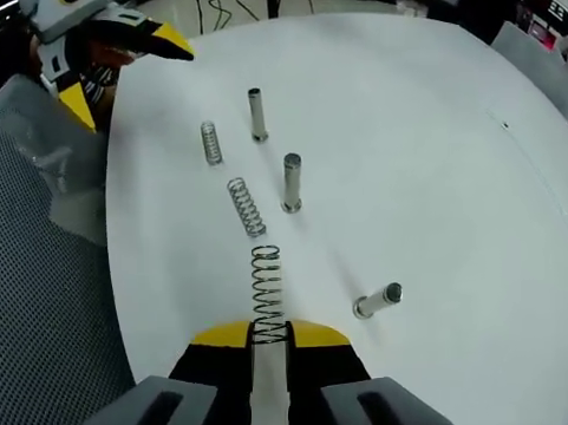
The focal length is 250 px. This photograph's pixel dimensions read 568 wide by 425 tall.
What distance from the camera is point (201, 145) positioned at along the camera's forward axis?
254 millimetres

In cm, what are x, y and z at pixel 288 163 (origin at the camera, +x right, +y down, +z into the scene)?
(0.3, -3.2, 16.1)

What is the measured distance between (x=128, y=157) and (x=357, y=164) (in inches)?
10.18

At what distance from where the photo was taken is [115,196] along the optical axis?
0.23 m

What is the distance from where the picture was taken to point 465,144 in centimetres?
26.0

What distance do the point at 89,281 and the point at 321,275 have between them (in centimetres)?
22.3

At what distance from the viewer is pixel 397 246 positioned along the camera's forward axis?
19.4 cm

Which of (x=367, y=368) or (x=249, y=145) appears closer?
(x=367, y=368)

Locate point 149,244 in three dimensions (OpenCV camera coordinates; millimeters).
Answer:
(-118, 29, 197)

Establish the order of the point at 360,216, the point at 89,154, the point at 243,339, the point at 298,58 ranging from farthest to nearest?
1. the point at 298,58
2. the point at 89,154
3. the point at 360,216
4. the point at 243,339

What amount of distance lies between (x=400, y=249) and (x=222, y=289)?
5.79 inches

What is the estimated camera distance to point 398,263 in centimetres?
18.6

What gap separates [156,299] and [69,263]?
0.11m

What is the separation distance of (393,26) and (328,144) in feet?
1.77

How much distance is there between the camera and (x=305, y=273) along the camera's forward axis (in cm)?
18.4

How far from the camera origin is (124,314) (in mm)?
166

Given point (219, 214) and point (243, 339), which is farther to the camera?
point (219, 214)

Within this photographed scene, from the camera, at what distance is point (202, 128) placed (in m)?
0.26

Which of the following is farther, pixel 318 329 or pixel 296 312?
pixel 296 312

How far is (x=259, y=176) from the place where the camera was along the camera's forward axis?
0.23m

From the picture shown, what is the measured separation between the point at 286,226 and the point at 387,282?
0.09 metres

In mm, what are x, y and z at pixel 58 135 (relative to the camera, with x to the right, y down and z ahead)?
(-275, -99, 204)

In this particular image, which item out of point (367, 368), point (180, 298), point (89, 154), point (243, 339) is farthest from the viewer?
point (89, 154)
